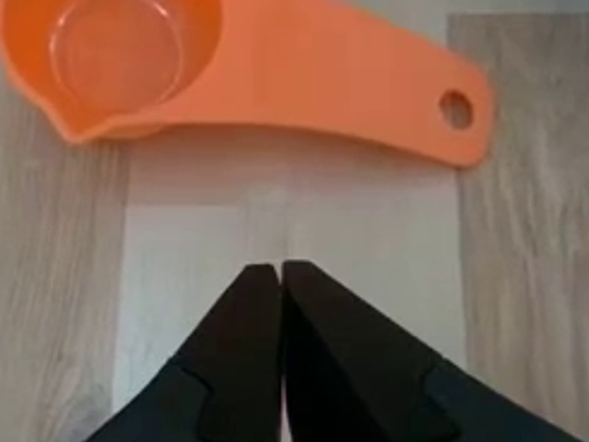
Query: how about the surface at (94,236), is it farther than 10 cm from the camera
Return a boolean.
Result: True
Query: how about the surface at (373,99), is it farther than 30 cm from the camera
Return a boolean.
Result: False
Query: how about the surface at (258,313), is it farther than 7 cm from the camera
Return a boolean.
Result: True
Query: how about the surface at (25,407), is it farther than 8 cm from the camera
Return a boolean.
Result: True
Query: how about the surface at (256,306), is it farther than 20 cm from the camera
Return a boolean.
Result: False
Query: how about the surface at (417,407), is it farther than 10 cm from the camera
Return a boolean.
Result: False
